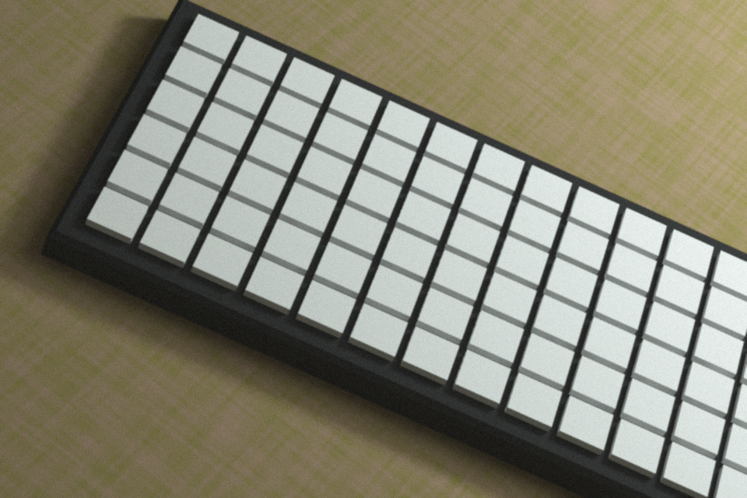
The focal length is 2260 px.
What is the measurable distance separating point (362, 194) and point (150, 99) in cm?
8.1

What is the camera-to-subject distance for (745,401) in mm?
782

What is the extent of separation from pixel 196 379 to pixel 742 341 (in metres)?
0.20

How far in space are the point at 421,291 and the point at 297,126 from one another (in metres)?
0.08

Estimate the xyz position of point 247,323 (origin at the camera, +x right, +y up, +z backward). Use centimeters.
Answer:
(-4.2, -2.4, -74.1)

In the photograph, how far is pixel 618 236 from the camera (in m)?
0.81

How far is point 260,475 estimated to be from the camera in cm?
72.0

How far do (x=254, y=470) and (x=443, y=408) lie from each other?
6.8 cm

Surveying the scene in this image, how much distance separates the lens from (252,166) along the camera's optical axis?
77.9 cm

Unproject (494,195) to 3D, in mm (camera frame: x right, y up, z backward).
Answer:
(43, 19, -806)

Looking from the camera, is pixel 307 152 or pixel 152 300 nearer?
pixel 152 300

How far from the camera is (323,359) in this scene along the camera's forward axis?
0.74m

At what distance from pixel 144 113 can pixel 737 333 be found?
0.733 ft

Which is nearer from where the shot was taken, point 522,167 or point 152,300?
point 152,300

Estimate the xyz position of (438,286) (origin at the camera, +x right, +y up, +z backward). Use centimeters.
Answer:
(2.2, -1.3, -77.2)

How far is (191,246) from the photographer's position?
29.43 inches

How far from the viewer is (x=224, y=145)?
0.78m

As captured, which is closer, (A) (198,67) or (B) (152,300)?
(B) (152,300)

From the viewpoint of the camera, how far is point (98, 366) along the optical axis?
0.73m

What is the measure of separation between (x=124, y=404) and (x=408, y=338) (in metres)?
0.10

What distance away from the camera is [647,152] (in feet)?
2.86
